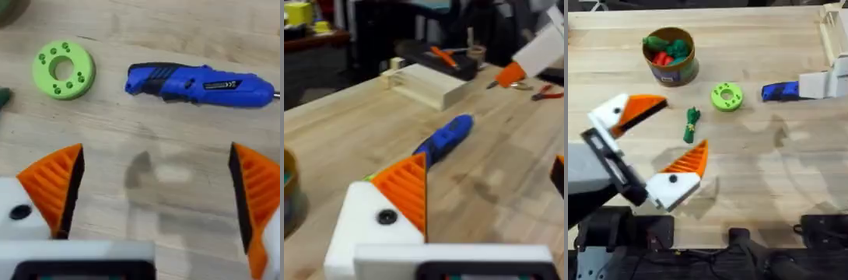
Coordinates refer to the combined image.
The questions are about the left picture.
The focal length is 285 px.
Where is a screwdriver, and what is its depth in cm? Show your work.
Pixel: (200, 82)
Endpoints: (127, 78), (275, 91)
Apparent span = √((275 - 127)² + (91 - 78)²) = 149 px
Physical span ≈ 20.1 cm
Depth = focal length · physical span / apparent span = 285 · 20.1 / 149 = 38.4 cm
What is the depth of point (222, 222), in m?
0.40
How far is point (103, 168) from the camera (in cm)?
42.0
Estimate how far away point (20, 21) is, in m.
0.45
